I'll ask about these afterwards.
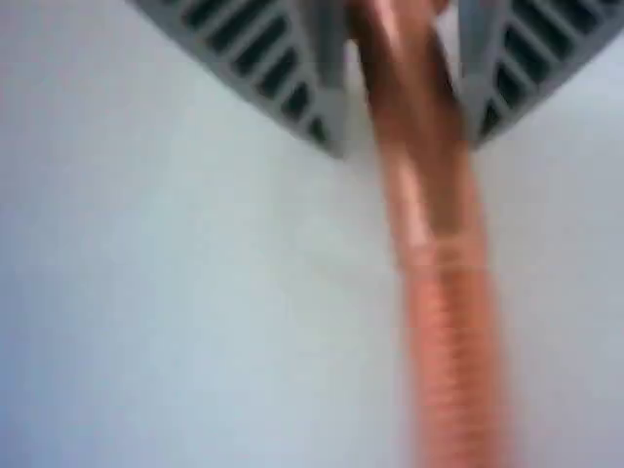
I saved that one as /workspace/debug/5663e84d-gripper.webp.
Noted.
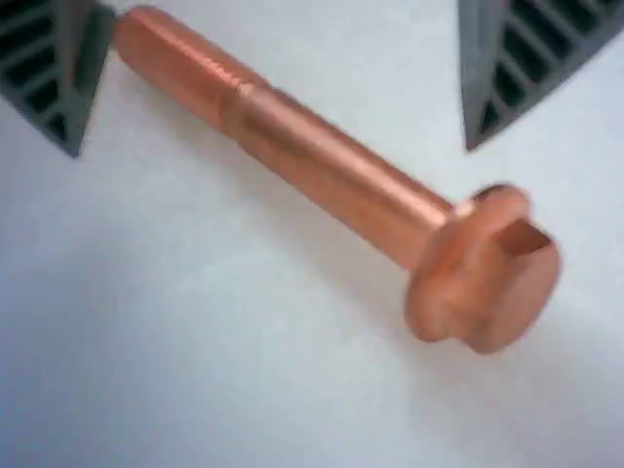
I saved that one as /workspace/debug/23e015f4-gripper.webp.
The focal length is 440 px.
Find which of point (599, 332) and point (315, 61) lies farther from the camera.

Point (599, 332), it's more distant.

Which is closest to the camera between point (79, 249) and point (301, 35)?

Pretty sure it's point (301, 35).

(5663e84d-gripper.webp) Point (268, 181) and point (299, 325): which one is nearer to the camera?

Point (268, 181), I think.

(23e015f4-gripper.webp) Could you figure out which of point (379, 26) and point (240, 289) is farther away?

I think point (240, 289).

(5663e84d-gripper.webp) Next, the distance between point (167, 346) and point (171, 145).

Roughly 72 mm in a straight line.

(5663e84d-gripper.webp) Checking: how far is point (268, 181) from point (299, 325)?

Best guess: 52 mm.

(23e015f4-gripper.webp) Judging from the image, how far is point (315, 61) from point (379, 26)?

roughly 20 mm

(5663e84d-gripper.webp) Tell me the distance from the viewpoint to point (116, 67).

Roughly 117 mm.

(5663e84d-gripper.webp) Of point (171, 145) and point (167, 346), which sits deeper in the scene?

It's point (167, 346).

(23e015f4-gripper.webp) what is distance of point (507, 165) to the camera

Depth: 134 mm.

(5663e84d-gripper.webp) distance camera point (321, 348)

About 154 mm.

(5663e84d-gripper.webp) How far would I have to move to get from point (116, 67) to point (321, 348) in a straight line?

~107 mm

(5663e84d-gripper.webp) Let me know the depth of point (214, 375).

It's 160 mm away.

